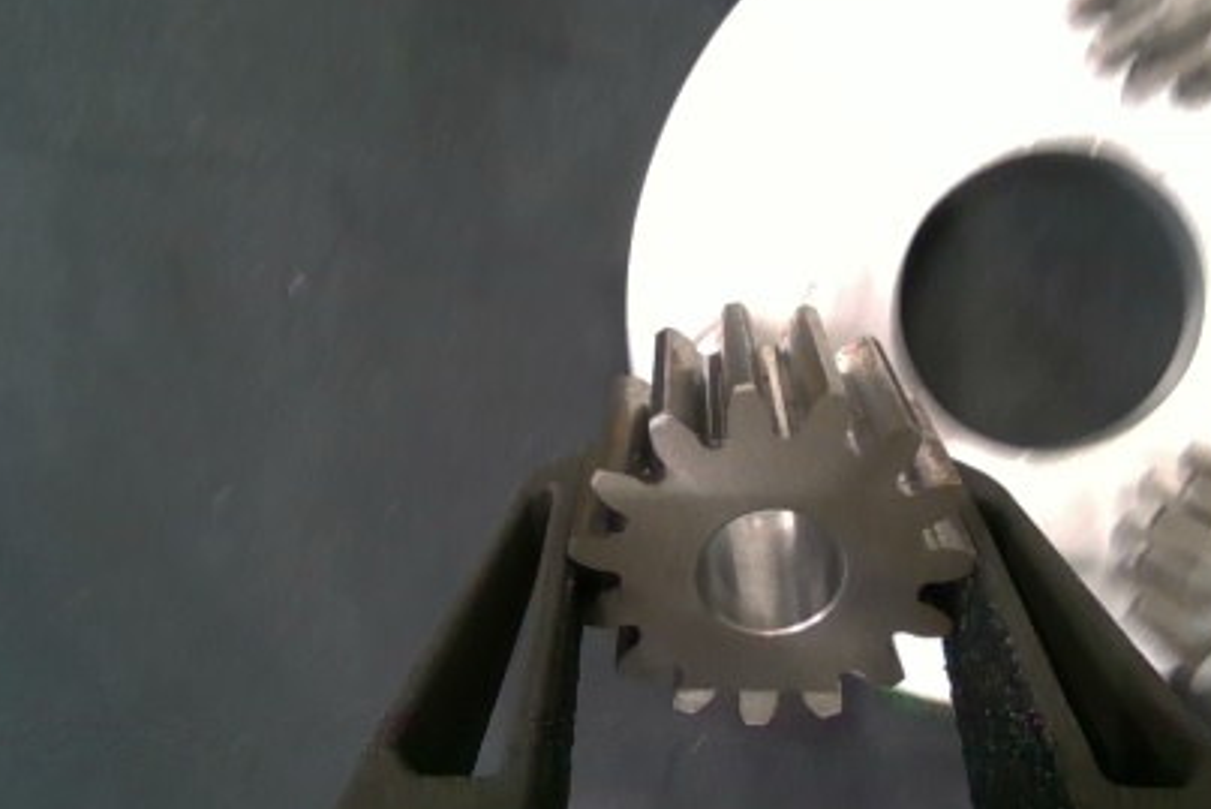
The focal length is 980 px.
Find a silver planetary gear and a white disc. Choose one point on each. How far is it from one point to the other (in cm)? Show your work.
Silver planetary gear: at (788, 416), depth ≈ 9.8 cm
White disc: at (875, 82), depth ≈ 15.3 cm
Difference in the image plane ≈ 6.2 cm
Depth difference = 15.3 − 9.8 = 5.5 cm
Straight-line distance = √(difference in the image plane² + depth difference²) = √(6.2² + 5.5²) = 8.3 cm
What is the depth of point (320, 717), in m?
0.188
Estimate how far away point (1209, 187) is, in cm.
15.6
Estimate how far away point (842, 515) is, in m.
0.098
